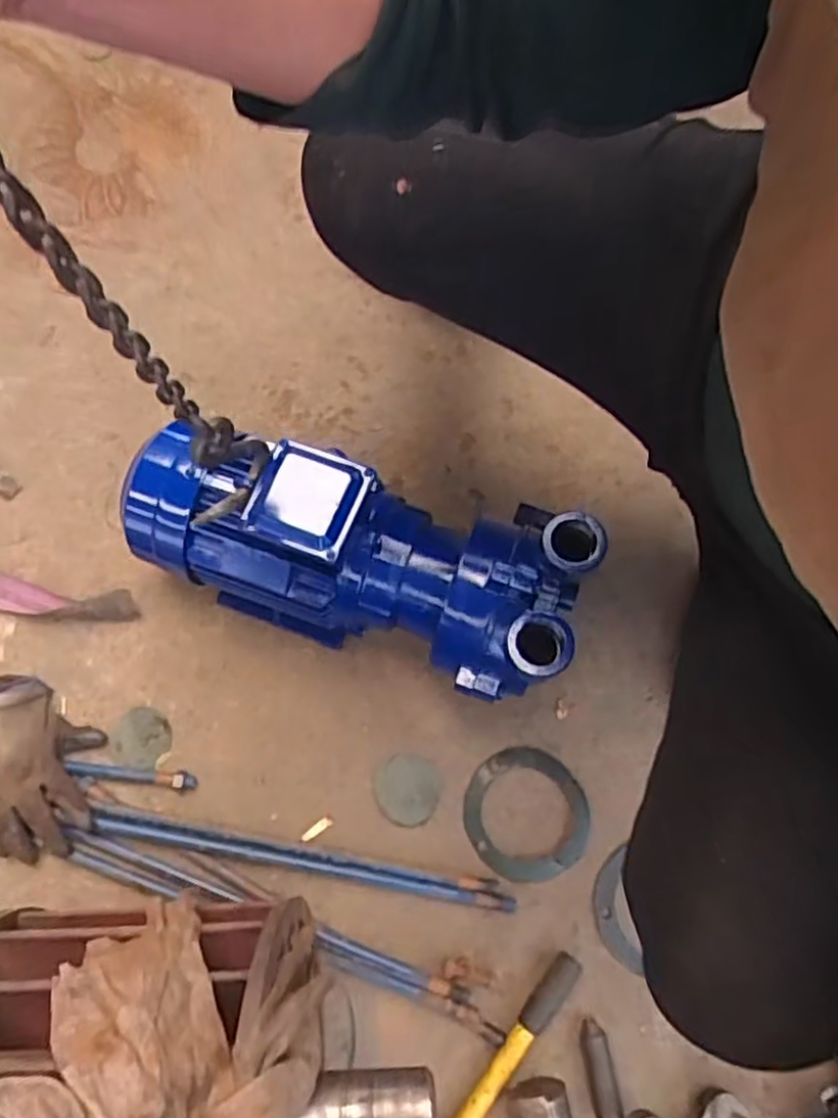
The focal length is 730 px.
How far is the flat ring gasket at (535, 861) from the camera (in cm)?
85.4
